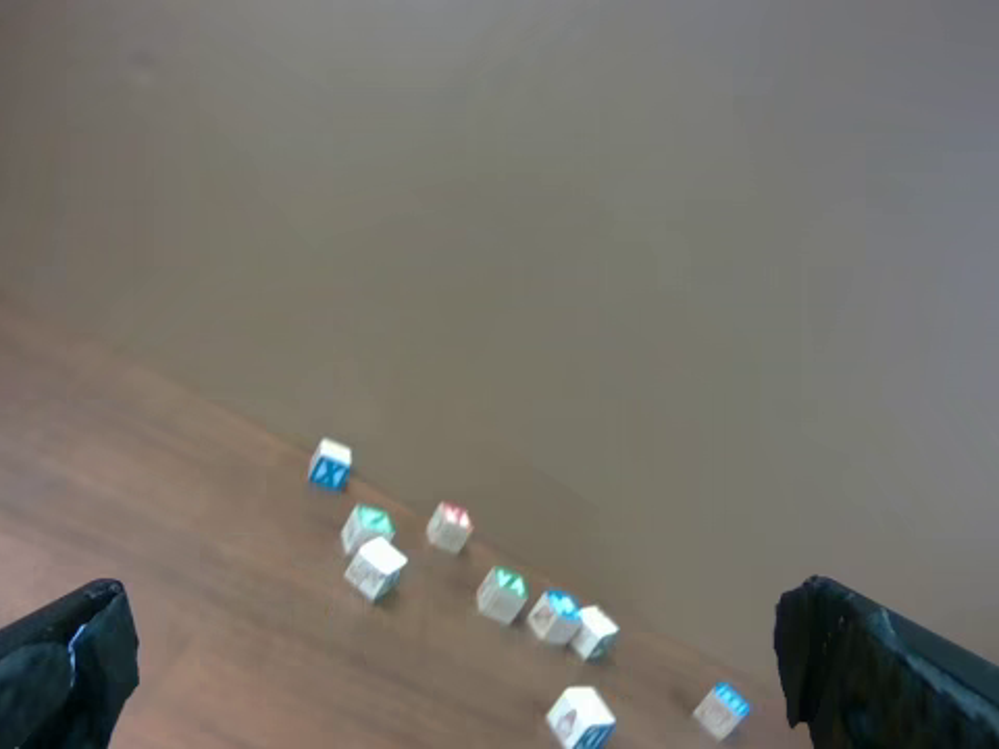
(1) Could you tell me the side and height adjustment to line the gripper up with the blue-faced cube at <579, 718>?
Solution: right by 0.077 m / down by 0.342 m
(2) Whether the pale cube at <375, 564> is to the gripper's right. Reply YES or NO.
Solution: NO
(3) If the hand keeps moving straight where it points, how far until the fingertips are level with the blue-faced cube at <579, 718>?
Solution: 0.240 m
